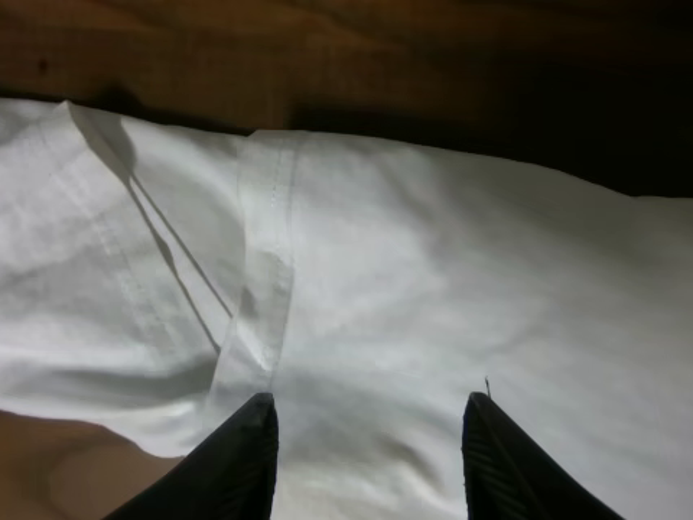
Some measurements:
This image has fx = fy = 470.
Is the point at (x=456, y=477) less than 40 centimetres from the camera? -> Yep
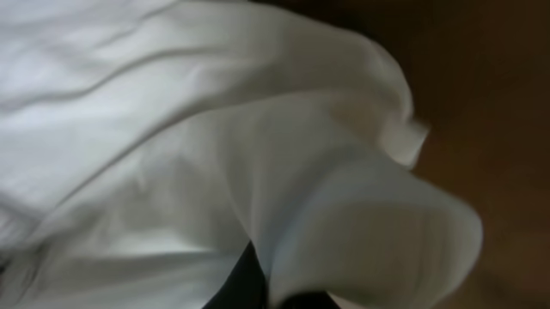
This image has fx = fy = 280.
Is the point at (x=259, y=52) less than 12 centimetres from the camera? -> Nope
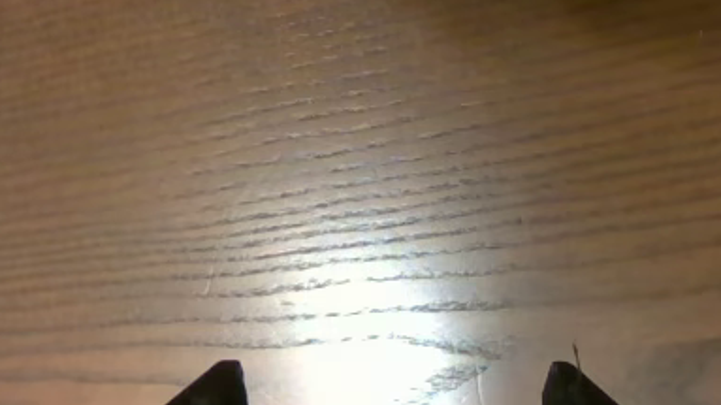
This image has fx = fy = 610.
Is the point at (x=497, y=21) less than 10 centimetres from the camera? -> Nope
